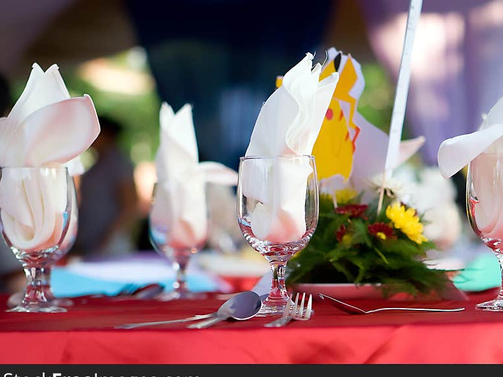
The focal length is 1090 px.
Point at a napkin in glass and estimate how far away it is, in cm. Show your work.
Pixel: (286, 139)
Edge pixels: (266, 240), (307, 53)
Span in pixels = sqrt((307 - 266)^2 + (240 - 53)^2) = 191 px
Actual span: about 19.6 cm
Distance from the camera = focal length * actual span / span in pixels = 1090 * 19.6 / 191 = 111.9 cm
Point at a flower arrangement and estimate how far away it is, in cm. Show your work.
Pixel: (367, 247)
Edge pixels: (312, 238), (445, 271)
Span in pixels = sqrt((445 - 312)^2 + (271 - 238)^2) = 137 px
Actual span: about 16.1 cm
Distance from the camera = focal length * actual span / span in pixels = 1090 * 16.1 / 137 = 128.1 cm
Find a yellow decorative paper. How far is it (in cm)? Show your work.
Pixel: (351, 130)
Edge pixels: (330, 49), (366, 185)
Span in pixels = sqrt((366 - 330)^2 + (185 - 49)^2) = 141 px
Actual span: about 17.7 cm
Distance from the camera = focal length * actual span / span in pixels = 1090 * 17.7 / 141 = 136.8 cm
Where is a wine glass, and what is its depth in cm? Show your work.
Pixel: (278, 214)
Edge pixels: (275, 314), (278, 156)
Span in pixels = sqrt((278 - 275)^2 + (314 - 156)^2) = 158 px
Actual span: about 16.0 cm
Distance from the camera = focal length * actual span / span in pixels = 1090 * 16.0 / 158 = 110.4 cm
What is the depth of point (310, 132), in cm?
113.7
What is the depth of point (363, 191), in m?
1.36
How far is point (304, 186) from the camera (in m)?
1.11
